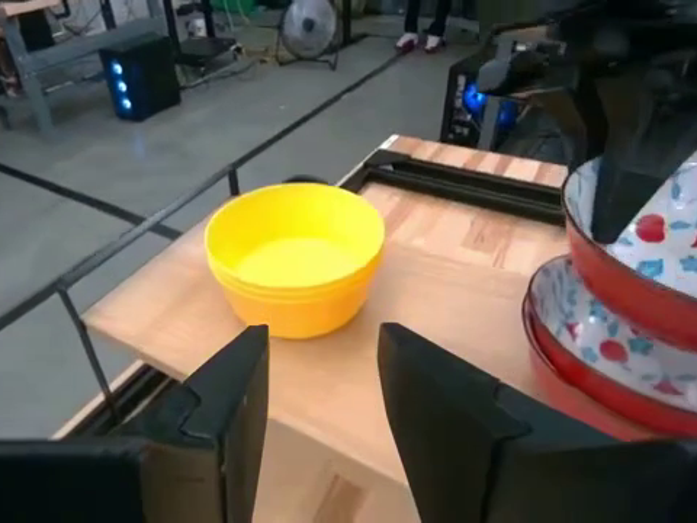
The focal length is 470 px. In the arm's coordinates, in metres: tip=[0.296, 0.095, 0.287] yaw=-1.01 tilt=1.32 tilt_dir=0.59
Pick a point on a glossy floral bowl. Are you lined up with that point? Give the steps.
Glossy floral bowl: pixel (683, 310)
Going straight down, the gripper lands: below the image
Gap right in the image ≈ 0.127 m
Gap up in the image ≈ 0.049 m
Image right, in the arm's axes = (cos(yaw), sin(yaw)) = (cos(-1.01), sin(-1.01)) = (0.532, -0.847)
Image up, in the arm's axes = (-sin(yaw), cos(yaw)) = (0.847, 0.532)
Move = gap right × image right + gap up × image up = 0.127 × (0.532, -0.847) + 0.049 × (0.847, 0.532) = (0.109, -0.082) m
New position = tip + move = (0.296, 0.095) + (0.109, -0.082) = (0.405, 0.013) m
Length of the move = √(0.109² + (-0.082)²) = 0.136 m
Lined up (within 0.02 m)? 0.136 ≥ 0.02, so no
